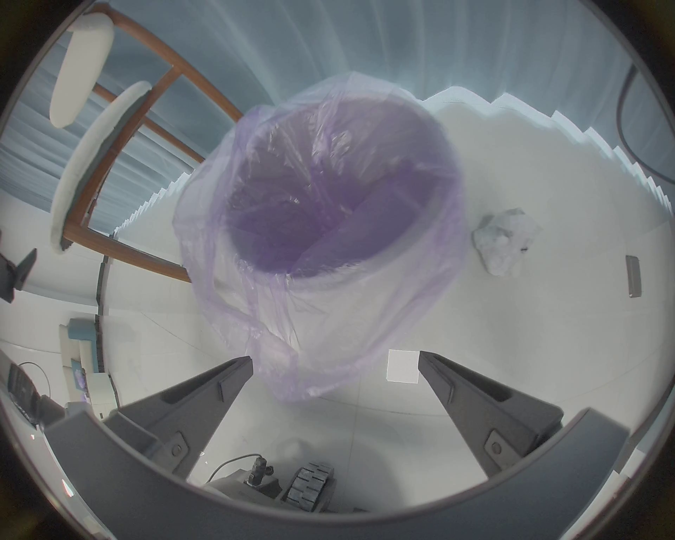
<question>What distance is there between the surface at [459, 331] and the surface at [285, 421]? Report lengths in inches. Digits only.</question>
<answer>16.7</answer>
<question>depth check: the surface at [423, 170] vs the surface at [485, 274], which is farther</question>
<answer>surface at [485, 274]</answer>
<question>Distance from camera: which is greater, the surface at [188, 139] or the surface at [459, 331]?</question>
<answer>surface at [188, 139]</answer>
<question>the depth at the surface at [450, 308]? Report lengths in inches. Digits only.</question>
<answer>11.6</answer>
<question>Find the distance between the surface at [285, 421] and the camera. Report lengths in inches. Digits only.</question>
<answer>13.4</answer>
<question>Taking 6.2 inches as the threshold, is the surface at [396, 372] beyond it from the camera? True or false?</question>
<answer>True.</answer>
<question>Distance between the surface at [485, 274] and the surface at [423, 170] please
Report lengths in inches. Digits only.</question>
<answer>11.2</answer>
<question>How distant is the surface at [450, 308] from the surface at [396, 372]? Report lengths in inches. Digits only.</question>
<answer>6.1</answer>
